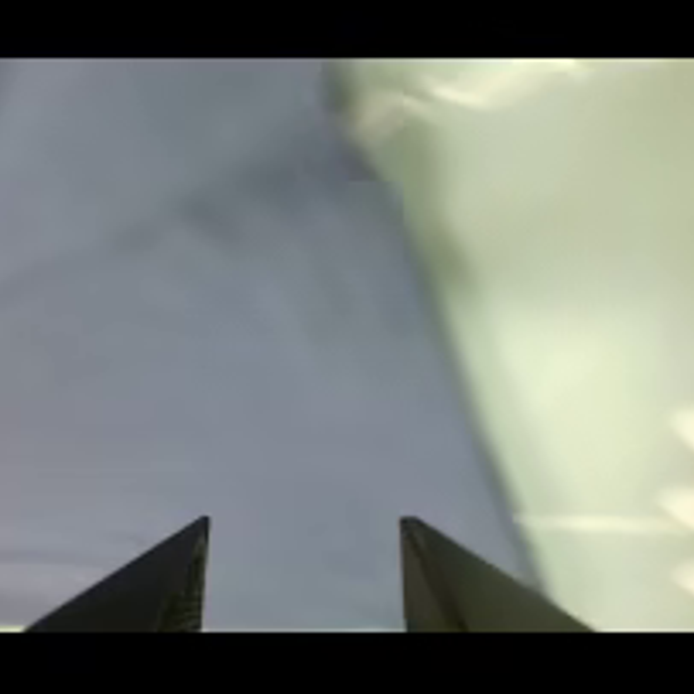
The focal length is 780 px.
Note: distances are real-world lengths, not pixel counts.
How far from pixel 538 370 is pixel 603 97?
6.9 cm

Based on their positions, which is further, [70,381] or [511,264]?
[70,381]

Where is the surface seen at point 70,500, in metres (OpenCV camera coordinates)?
(-0.127, 0.071, 0.350)

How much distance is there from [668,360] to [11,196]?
0.24 m

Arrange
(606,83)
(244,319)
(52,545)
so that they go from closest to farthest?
1. (606,83)
2. (244,319)
3. (52,545)

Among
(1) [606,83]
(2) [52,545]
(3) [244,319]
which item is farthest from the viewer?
(2) [52,545]

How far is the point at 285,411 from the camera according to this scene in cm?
26.3

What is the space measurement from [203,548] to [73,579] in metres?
0.24

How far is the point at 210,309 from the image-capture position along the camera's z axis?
0.26 metres

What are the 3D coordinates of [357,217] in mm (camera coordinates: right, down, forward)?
(3, -37, 223)

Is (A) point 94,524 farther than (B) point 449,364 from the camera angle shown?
Yes

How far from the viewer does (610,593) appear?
224 millimetres

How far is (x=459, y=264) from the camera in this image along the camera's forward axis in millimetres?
212

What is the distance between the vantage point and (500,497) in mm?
232

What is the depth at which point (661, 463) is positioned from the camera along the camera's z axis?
20.3 centimetres

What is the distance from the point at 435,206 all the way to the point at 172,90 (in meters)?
0.09

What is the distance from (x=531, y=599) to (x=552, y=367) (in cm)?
7.9

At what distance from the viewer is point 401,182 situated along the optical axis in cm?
21.3

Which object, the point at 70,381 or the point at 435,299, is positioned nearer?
the point at 435,299

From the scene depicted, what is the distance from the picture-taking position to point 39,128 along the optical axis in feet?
0.91

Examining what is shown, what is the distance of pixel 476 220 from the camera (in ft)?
0.67

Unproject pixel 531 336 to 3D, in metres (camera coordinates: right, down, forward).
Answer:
(0.048, -0.003, 0.208)

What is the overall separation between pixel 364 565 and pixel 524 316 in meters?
0.11
